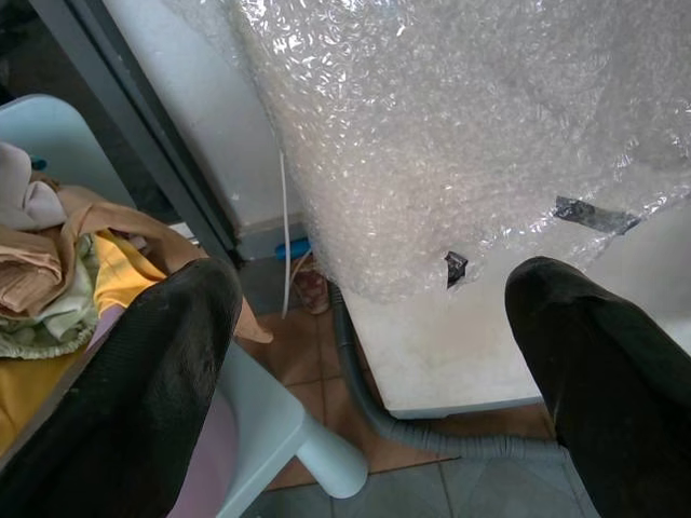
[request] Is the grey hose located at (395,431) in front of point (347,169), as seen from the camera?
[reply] No
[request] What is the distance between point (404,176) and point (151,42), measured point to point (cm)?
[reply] 68.5
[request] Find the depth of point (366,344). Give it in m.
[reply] 0.592
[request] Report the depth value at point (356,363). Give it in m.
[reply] 0.906
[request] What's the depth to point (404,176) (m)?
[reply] 0.303
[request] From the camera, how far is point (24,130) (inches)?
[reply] 18.0
